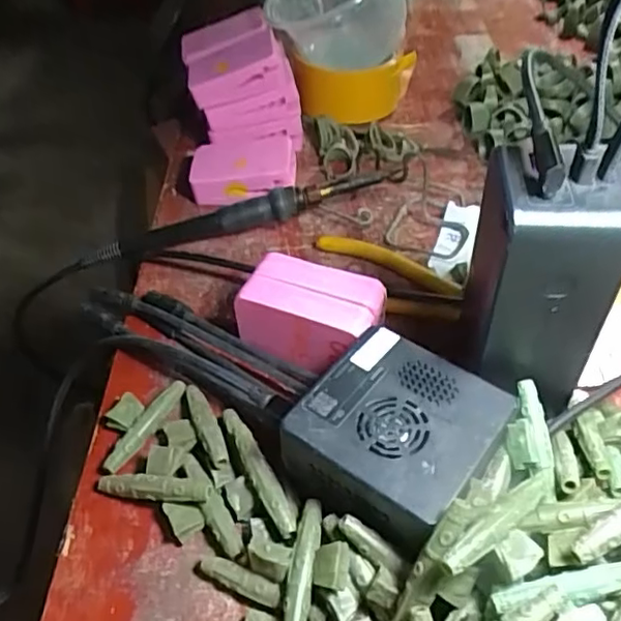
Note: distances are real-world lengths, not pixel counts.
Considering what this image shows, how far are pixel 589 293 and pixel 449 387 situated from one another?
0.068m

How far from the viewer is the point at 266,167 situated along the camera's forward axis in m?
0.415

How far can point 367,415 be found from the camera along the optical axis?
26.0 centimetres

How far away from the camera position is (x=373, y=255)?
0.390 metres

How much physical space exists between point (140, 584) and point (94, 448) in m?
0.073

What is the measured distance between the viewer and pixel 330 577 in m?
0.235

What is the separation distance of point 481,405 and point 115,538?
171 mm

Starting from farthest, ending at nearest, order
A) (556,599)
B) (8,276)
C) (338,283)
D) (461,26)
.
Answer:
(8,276) > (461,26) > (338,283) > (556,599)

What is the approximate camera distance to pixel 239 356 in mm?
330

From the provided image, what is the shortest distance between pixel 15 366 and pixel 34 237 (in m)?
0.459

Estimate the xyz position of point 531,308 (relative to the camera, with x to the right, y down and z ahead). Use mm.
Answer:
(88, -1, 247)

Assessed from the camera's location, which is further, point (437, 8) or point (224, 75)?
point (437, 8)

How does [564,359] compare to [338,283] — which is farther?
[338,283]

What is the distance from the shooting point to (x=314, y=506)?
0.862 ft

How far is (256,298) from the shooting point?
1.012 feet

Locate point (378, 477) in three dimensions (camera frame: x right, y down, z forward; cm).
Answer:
(2.6, 6.4, 23.9)

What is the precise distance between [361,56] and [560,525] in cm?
43.5

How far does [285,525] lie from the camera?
0.847 feet

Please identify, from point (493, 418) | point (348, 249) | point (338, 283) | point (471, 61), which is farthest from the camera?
point (471, 61)

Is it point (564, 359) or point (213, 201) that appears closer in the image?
point (564, 359)

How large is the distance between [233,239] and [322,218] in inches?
2.48

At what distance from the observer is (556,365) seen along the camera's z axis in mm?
272

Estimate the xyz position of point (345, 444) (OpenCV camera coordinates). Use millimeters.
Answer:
(14, 54, 250)
